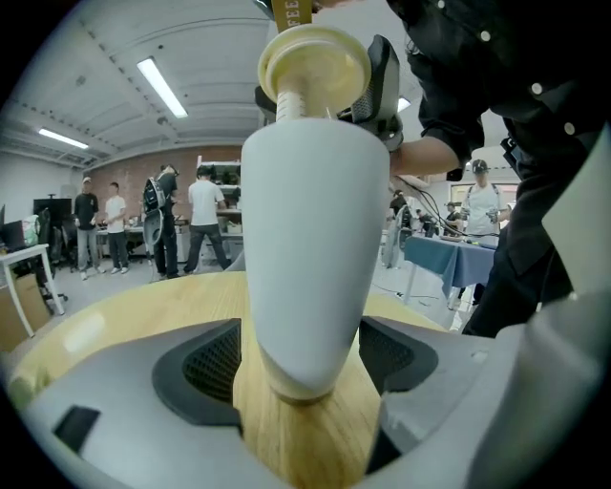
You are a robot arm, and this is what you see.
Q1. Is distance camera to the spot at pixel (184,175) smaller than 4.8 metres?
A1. yes

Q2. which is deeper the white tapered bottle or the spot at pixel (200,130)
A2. I'd go with the spot at pixel (200,130).

